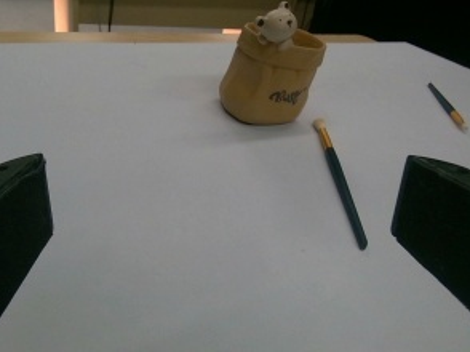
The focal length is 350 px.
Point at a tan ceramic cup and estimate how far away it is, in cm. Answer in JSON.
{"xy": [264, 87], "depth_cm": 30.3}
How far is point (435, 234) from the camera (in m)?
0.08
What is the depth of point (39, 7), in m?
2.73
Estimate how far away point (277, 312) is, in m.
0.18
